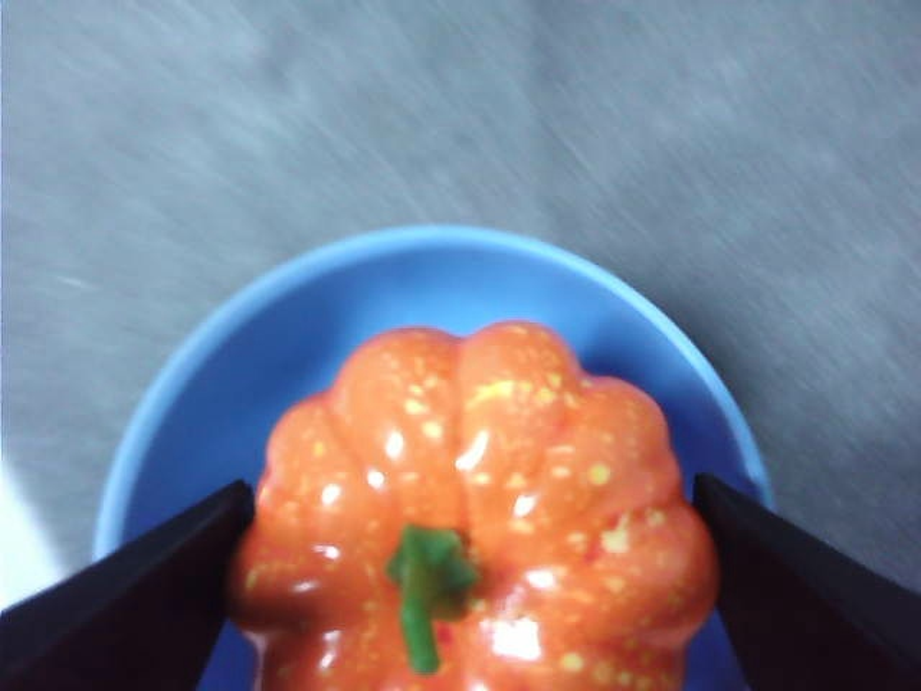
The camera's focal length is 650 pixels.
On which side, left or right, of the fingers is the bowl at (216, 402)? Left, judging by the image.
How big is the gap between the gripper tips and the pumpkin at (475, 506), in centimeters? Looks like 3.3 centimeters.
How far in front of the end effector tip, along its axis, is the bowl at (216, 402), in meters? The bowl at (216, 402) is 0.031 meters ahead.
